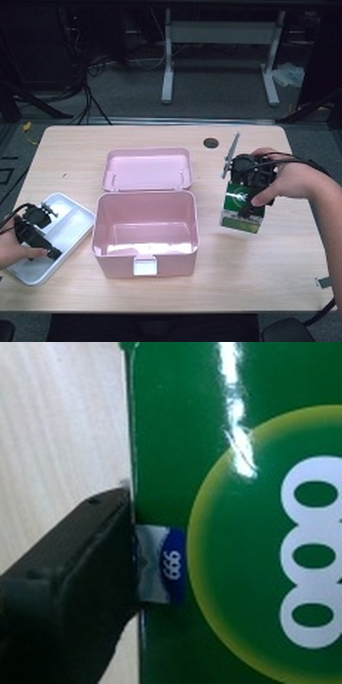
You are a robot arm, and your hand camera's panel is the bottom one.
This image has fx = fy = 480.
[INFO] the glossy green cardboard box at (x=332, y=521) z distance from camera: 8 cm.
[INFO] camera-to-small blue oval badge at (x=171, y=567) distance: 9 cm.
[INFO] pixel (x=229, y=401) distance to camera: 8 cm.
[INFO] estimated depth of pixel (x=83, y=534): 8 cm.
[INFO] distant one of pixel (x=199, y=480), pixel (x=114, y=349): Pixel (x=114, y=349).
